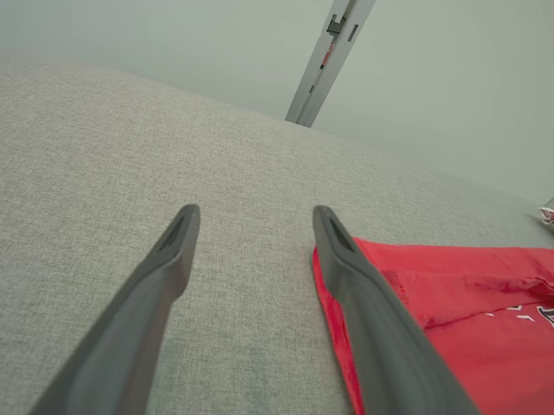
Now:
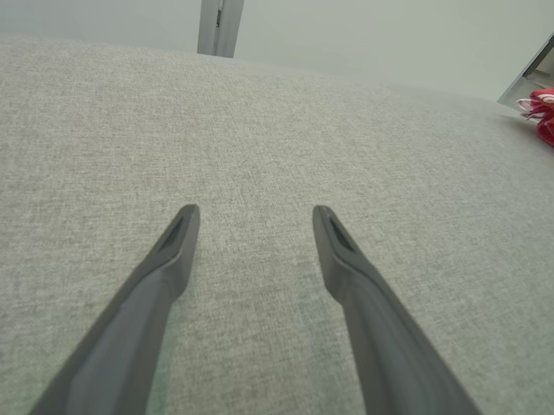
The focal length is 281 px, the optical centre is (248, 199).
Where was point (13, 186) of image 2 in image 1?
[230, 187]
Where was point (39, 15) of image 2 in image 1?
[186, 70]
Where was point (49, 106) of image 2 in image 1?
[235, 149]
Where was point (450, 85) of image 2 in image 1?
[500, 179]
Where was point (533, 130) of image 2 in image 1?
[552, 230]
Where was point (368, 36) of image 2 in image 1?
[428, 125]
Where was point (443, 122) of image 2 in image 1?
[468, 207]
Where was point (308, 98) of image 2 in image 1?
[373, 172]
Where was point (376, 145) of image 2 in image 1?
[412, 211]
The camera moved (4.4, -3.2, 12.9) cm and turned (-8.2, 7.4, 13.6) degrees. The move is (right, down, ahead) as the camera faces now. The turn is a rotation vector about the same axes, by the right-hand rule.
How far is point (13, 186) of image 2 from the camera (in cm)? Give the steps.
Same point in image 1: (230, 187)
Lens distortion: too large to triangulate
Estimated depth ~ 11.4 cm
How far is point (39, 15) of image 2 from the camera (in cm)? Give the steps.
Same point in image 1: (186, 70)
Lens distortion: too large to triangulate
Estimated depth ~ 43.4 cm
